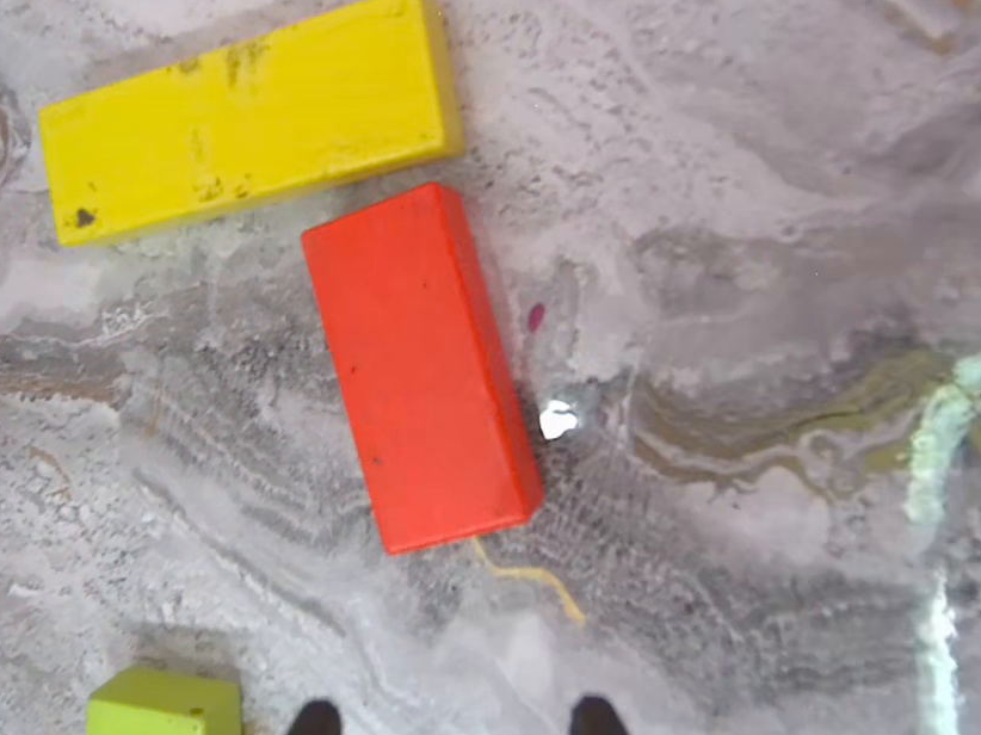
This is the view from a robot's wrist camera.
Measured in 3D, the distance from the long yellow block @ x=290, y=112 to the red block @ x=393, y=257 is 3 centimeters.
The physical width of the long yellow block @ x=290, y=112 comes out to 3 centimeters.
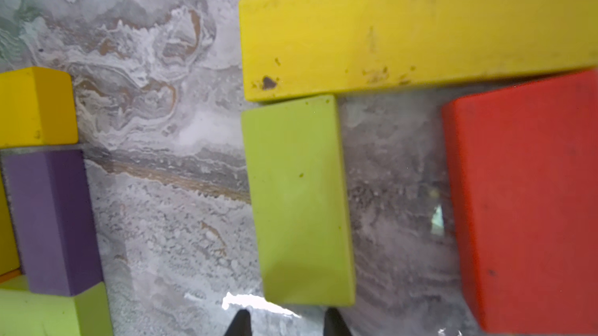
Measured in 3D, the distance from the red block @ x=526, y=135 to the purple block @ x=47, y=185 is 17 centimeters.
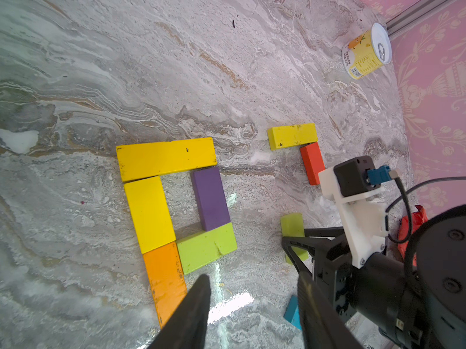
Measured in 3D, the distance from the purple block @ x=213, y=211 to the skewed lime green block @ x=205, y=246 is 3 centimeters.
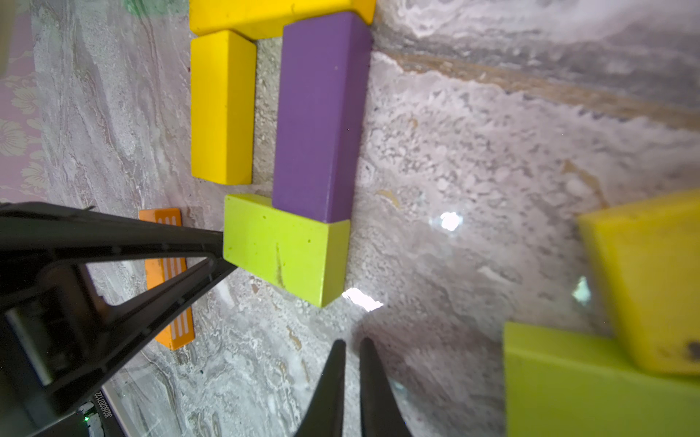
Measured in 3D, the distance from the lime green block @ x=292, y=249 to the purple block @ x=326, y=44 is 7 centimeters.
